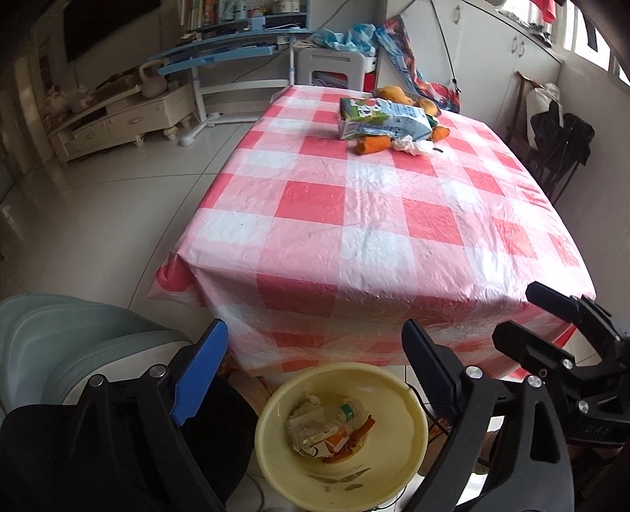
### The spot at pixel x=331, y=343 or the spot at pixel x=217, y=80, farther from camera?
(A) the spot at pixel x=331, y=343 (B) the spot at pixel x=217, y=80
(B) the spot at pixel x=217, y=80

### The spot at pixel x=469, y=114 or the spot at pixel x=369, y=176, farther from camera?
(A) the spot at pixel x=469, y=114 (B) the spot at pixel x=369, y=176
(A) the spot at pixel x=469, y=114

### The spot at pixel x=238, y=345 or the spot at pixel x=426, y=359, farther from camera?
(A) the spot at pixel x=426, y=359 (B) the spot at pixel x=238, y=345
(B) the spot at pixel x=238, y=345

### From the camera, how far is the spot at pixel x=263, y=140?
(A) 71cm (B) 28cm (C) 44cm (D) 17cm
(B) 28cm

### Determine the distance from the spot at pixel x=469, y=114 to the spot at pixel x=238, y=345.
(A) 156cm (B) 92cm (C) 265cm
(A) 156cm

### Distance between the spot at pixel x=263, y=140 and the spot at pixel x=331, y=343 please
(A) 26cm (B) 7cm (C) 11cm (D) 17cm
(A) 26cm

